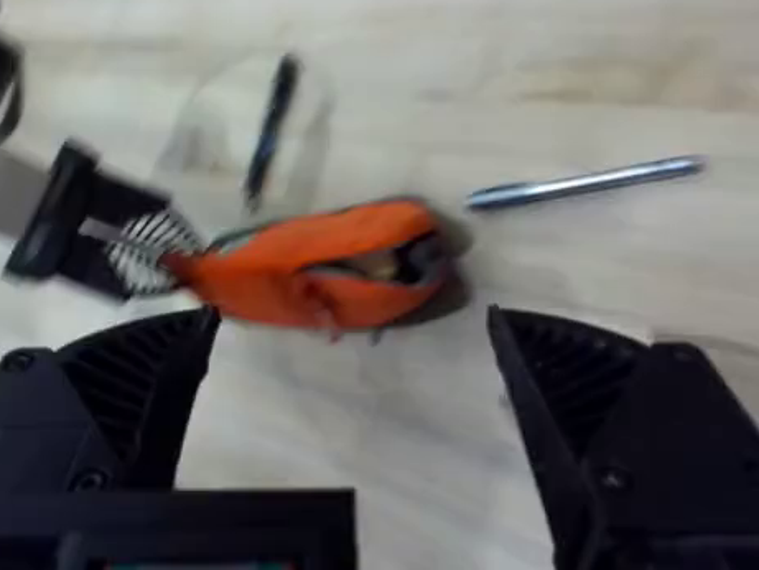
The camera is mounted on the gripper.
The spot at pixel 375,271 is 2.1 inches above the tabletop.
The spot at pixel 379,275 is 2.0 inches above the tabletop.
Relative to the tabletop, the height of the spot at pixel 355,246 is 3.0 inches.
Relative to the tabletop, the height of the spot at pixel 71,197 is 6.5 inches.
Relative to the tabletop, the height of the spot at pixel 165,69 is 0.0 inches.
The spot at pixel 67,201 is 6.6 inches above the tabletop.
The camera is 15.8 inches above the tabletop.
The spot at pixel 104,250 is 5.3 inches above the tabletop.
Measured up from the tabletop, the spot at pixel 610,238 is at 0.0 inches.
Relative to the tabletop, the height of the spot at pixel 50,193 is 7.0 inches.
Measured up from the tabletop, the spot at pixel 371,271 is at 2.2 inches.
